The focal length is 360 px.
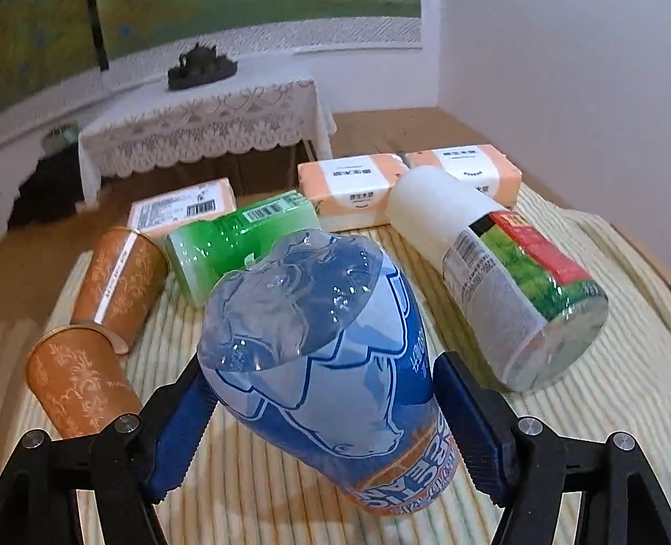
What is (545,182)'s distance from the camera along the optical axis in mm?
1038

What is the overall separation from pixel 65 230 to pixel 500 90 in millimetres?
1701

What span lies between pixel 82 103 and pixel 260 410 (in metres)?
1.840

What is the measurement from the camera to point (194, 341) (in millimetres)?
255

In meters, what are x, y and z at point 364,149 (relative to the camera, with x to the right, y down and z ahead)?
(0.108, -0.453, 1.253)

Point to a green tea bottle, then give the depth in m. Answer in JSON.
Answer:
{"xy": [241, 244], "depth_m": 0.258}

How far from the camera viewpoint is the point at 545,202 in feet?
1.231

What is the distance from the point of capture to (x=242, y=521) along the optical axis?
0.517ft

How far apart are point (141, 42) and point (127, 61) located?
0.368ft

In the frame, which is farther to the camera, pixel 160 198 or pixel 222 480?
pixel 160 198

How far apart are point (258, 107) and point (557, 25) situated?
0.939 m

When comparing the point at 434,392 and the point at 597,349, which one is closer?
the point at 434,392

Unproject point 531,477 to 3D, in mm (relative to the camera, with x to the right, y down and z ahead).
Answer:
(42, 44, 57)

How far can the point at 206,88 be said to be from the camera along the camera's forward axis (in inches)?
35.30

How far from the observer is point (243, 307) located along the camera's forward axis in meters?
0.089

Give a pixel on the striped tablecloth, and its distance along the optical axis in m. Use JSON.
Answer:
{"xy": [270, 526], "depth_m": 0.156}

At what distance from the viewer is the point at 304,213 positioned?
283mm

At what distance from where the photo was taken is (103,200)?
3.703ft

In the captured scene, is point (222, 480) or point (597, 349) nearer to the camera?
point (222, 480)
